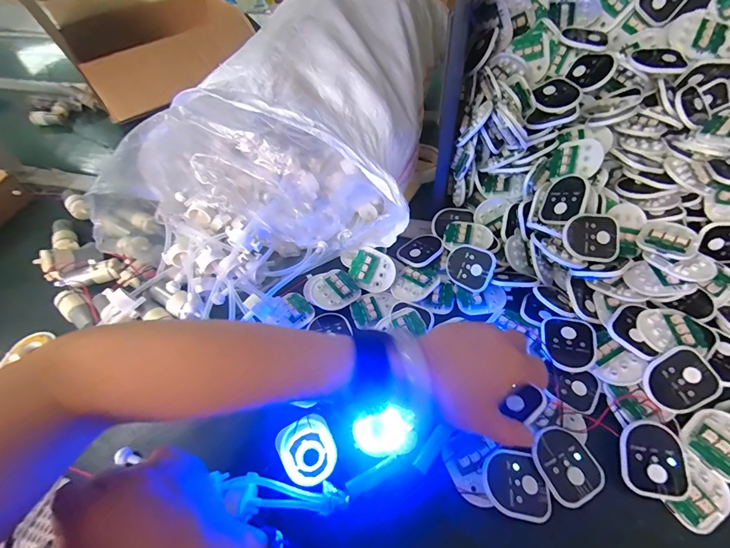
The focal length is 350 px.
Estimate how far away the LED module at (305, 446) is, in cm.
32.3
